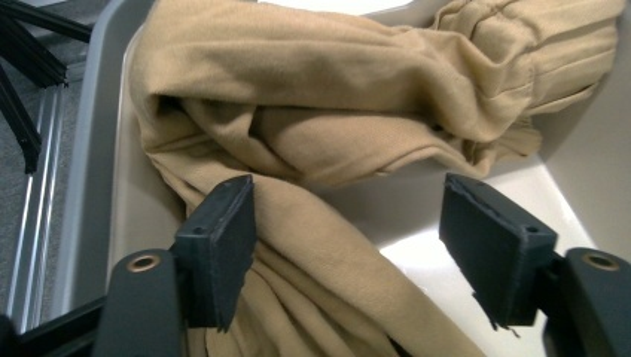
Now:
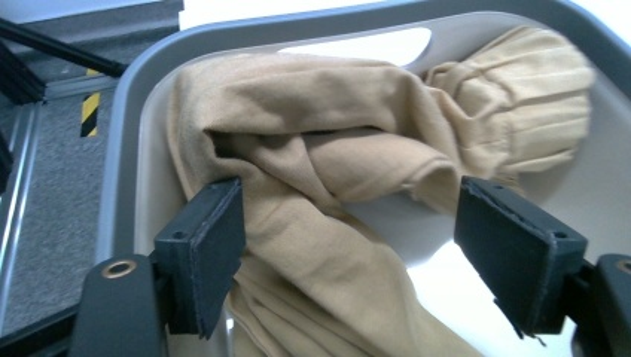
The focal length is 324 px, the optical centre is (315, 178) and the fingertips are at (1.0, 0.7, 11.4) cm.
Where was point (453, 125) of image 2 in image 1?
[474, 76]
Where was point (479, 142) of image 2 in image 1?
[504, 89]
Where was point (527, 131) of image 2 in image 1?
[553, 72]
